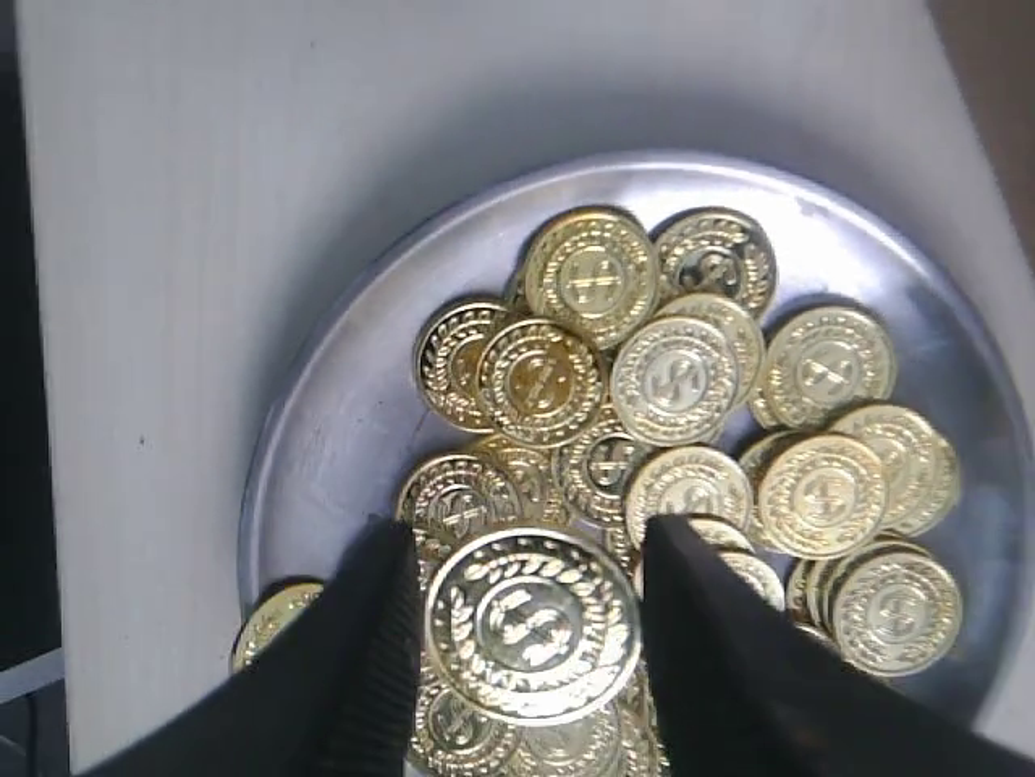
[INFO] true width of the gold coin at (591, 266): 3.4 centimetres
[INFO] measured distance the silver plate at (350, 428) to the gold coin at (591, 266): 7.3 centimetres
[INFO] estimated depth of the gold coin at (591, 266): 19.7 centimetres
